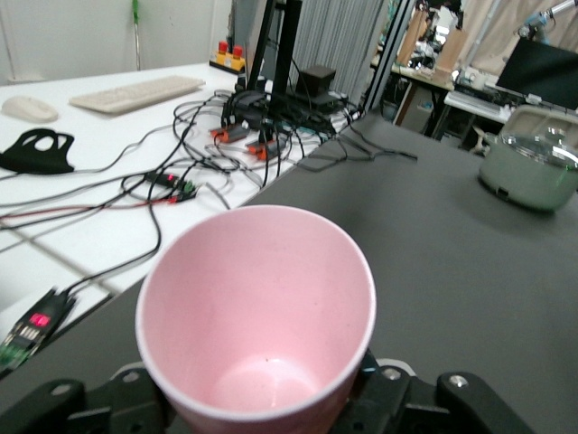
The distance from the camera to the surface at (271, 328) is 15.8 centimeters.
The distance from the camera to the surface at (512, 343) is 50.6 centimeters.
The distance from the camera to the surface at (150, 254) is 50.0 centimeters.
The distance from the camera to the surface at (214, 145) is 83.5 centimeters.
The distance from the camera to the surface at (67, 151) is 66.9 centimeters.
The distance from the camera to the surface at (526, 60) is 225.2 centimeters.
